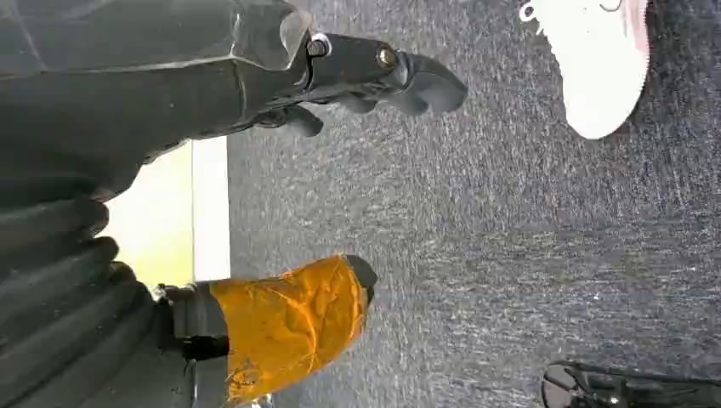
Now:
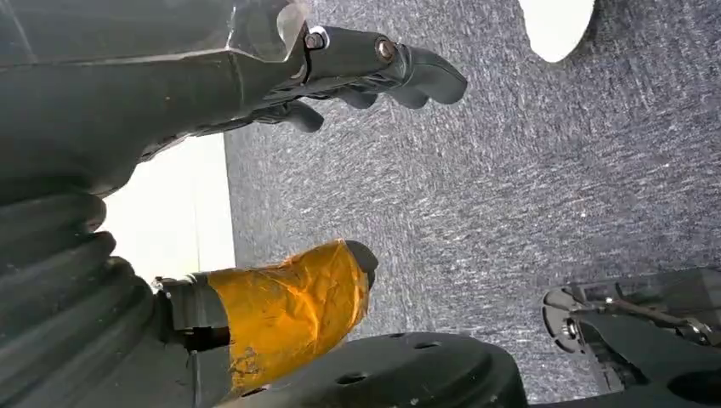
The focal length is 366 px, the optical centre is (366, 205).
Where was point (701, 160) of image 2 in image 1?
out of view
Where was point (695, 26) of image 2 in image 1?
out of view
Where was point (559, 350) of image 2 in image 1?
out of view
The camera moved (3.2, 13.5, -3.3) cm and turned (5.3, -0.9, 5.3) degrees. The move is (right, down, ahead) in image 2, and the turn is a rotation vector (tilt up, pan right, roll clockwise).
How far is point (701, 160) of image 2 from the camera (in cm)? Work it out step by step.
Same point in image 1: out of view, so can't triangulate
Depth ≈ 45.3 cm
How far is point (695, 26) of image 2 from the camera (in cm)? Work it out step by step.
Same point in image 1: out of view, so can't triangulate
Depth ≈ 46.2 cm
